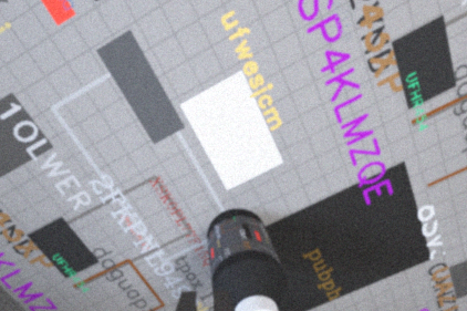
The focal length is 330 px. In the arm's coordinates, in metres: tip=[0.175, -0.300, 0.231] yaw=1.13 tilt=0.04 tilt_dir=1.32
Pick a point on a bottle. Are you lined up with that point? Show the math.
Bottle: at (247, 272)
Spot straight below the gripper: (195, 156)
Offset right in the picture ≈ 0.034 m
Offset up in the picture ≈ -0.059 m
Picture right, in the arm's axes = (cos(yaw), sin(yaw)) = (cos(1.13), sin(1.13)) = (0.427, 0.904)
Picture up, in the arm's axes = (-sin(yaw), cos(yaw)) = (-0.904, 0.427)
Move = offset right × picture right + offset up × picture up = 0.034 × (0.427, 0.904) + (-0.059) × (-0.904, 0.427) = (0.068, 0.006) m
New position = tip + move = (0.175, -0.300) + (0.068, 0.006) = (0.243, -0.294) m
Distance to move = √(0.068² + 0.006²) = 0.068 m
Lined up (within 0.02 m)? 0.068 ≥ 0.02, so no
